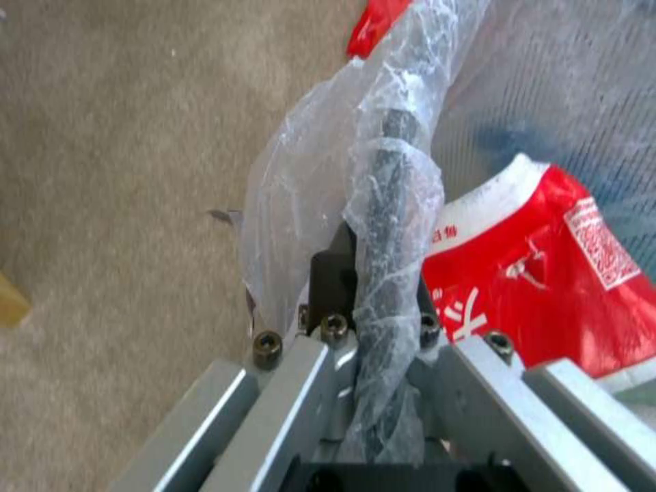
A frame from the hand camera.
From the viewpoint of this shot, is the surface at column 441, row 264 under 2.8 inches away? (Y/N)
N

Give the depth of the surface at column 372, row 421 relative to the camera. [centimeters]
9.1

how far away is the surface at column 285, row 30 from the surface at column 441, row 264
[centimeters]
45.7

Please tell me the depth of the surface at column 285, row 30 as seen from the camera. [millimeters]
526

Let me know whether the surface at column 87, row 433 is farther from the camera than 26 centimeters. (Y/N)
Y

